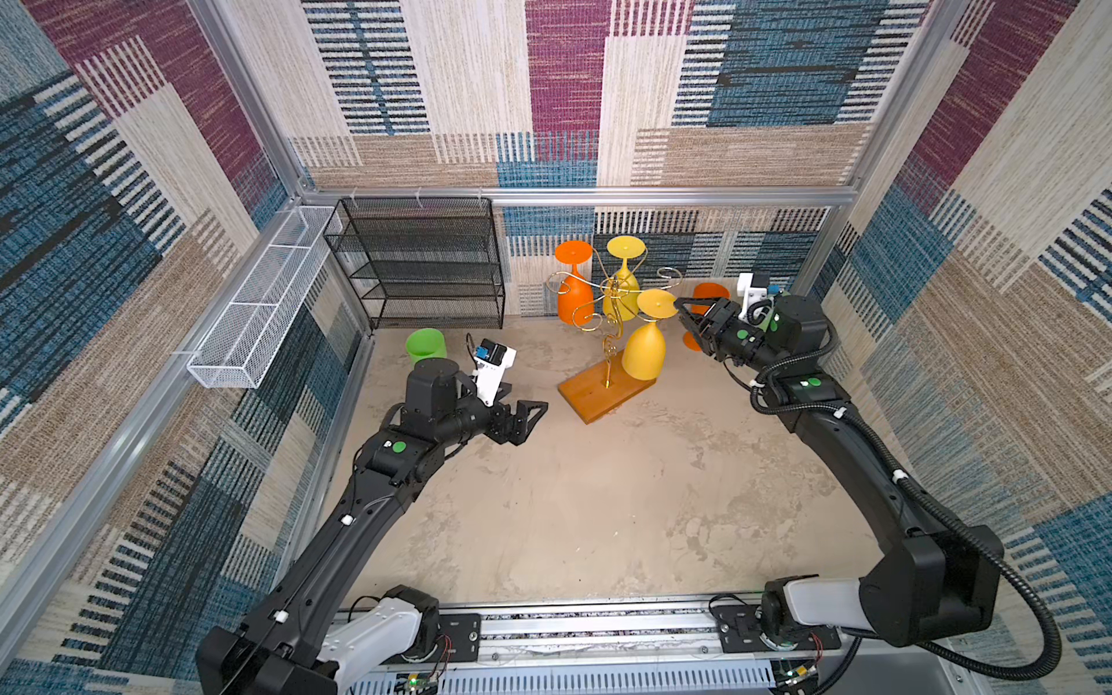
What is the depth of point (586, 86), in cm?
81.6
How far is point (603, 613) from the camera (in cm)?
78.3
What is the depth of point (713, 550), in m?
0.84
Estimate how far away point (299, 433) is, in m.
0.94
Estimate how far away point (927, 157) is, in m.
0.80
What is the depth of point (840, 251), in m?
1.06
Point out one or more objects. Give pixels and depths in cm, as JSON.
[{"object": "aluminium base rail", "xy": [654, 650], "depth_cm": 73.9}, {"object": "black mesh shelf rack", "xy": [415, 263], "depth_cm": 113.0}]
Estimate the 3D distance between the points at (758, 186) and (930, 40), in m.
0.34
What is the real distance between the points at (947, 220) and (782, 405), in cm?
50.5
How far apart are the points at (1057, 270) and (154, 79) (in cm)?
127.1
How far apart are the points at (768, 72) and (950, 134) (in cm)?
32.3
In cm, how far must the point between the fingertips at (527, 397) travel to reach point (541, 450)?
27.9
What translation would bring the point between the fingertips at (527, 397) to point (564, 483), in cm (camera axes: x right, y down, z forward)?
6.4, 20.0, 19.9
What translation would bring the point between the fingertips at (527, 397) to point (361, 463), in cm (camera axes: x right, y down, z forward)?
-17.4, 5.7, -23.1
